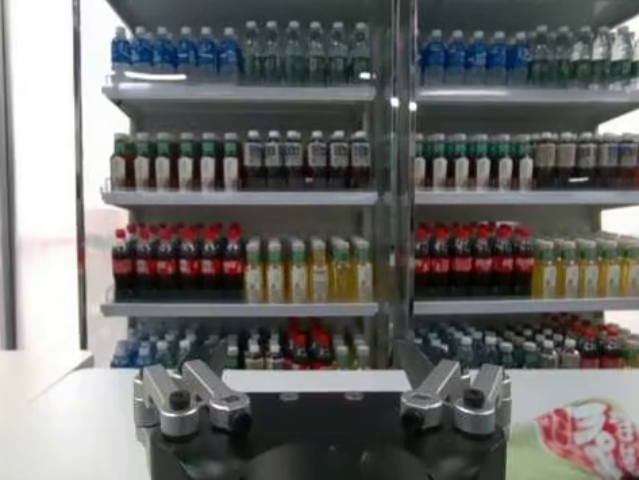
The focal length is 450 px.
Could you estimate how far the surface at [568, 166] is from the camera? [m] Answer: Its depth is about 1.582 m.
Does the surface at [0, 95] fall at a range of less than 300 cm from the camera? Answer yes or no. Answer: yes
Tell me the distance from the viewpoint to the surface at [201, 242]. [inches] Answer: I'd say 56.9 in.
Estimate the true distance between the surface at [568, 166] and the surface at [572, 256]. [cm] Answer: My estimate is 30.4 cm.
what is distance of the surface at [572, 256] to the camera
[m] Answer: Its depth is about 1.553 m.
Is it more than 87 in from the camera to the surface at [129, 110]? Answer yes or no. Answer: no
